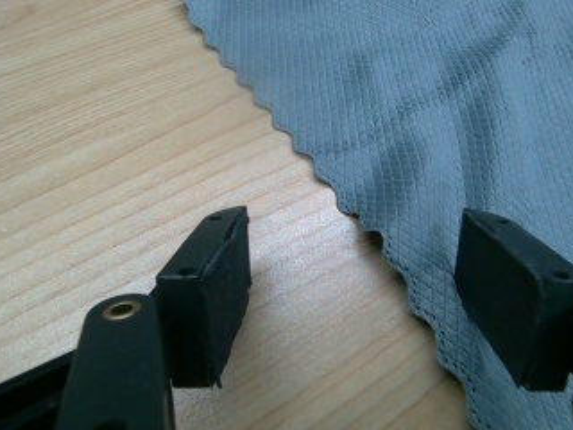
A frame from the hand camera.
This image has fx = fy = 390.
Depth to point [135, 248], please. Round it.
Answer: 5 in
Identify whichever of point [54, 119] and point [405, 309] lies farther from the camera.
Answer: point [54, 119]
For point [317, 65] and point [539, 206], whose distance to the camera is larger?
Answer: point [317, 65]
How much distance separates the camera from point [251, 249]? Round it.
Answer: 4 in
